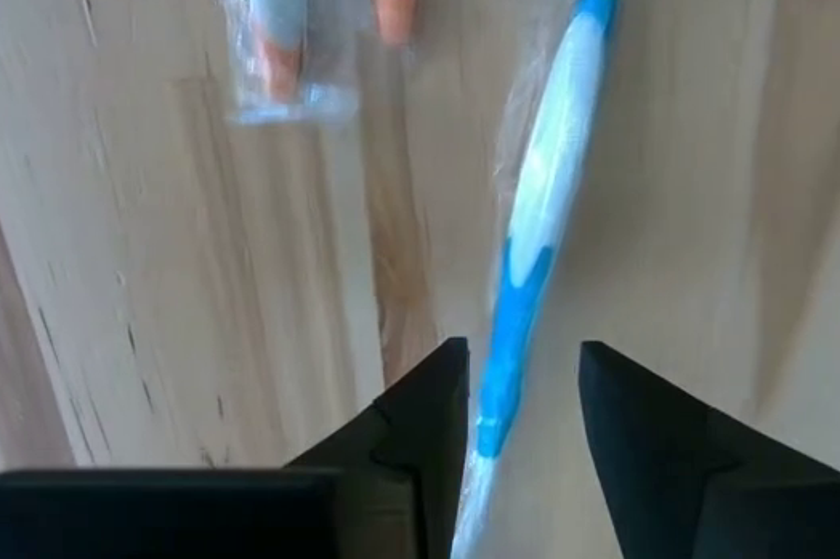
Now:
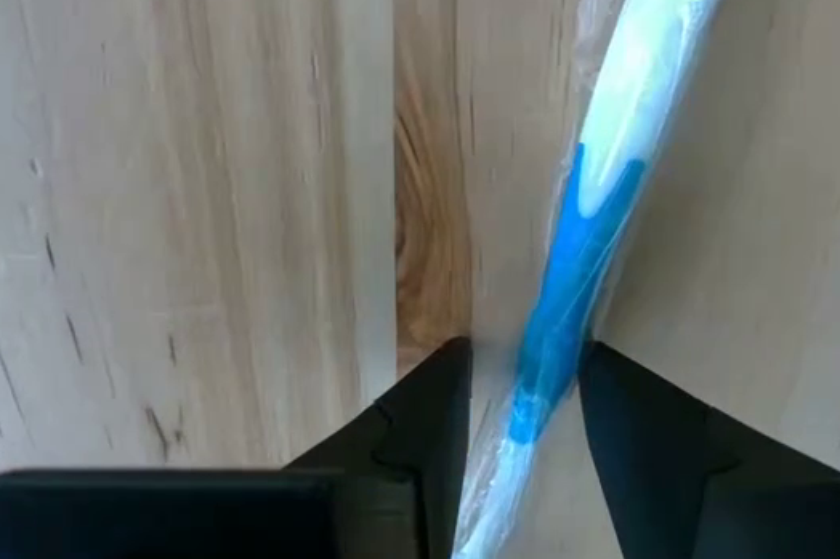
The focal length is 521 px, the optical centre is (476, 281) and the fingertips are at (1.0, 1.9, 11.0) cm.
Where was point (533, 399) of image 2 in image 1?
[492, 421]
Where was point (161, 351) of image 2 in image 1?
[210, 404]
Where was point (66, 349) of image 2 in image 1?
[142, 405]
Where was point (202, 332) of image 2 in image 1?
[240, 385]
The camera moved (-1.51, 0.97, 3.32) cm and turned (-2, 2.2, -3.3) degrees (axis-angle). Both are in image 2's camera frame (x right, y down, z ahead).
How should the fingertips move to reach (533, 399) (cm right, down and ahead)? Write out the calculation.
In image 1: (492, 421)
Lens distortion: small
Without the rotation = (492, 421) rotated by (2, -2.2, 3.3) degrees = (464, 402)
Disparity in x = 464 - 533 = -69 px
Pixels from centre = 464 - 476 = -12 px
Depth = (focal length * move right - pixels from centre * move ahead) / disparity = (521 * (-1.51) - (-12) * 3.32) / (-69) = (-786.71 - (-39.84)) / (-69) = -746.87 / (-69) = 10.8 cm
Right of the camera = (x - centre x) * depth / focal length = (533 - 476) * 10.8 / 521 = 1.2 cm
Down from the camera = (y - centre y) * depth / focal length = (399 - 281) * 10.8 / 521 = 2.4 cm
From the fingertips = (right, down, depth) - fingertips = (1.2, 2.4, 10.8) - (1.0, 1.9, 11.0) = (0.2, 0.5, -0.2) cm
Between the fingers? yes
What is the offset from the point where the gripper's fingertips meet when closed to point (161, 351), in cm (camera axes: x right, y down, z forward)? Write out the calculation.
In image 1: (210, 404)
Lens distortion: small
Without the rotation = (210, 404) rotated by (2, -2.2, 3.3) degrees = (180, 371)
Disparity in y = 371 - 351 = 20 px
Pixels from centre = 371 - 281 = 90 px
Depth = (focal length * move down - pixels from centre * move ahead) / disparity = (521 * 0.97 - 90 * 3.32) / 20 = (505.37 - 298.8) / 20 = 206.57 / 20 = 10.3 cm
Right of the camera = (x - centre x) * depth / focal length = (161 - 476) * 10.3 / 521 = -6.2 cm
Down from the camera = (y - centre y) * depth / focal length = (351 - 281) * 10.3 / 521 = 1.4 cm
From the fingertips = (right, down, depth) - fingertips = (-6.2, 1.4, 10.3) - (1.0, 1.9, 11.0) = (-7.2, -0.5, -0.7) cm
Between the fingers? no
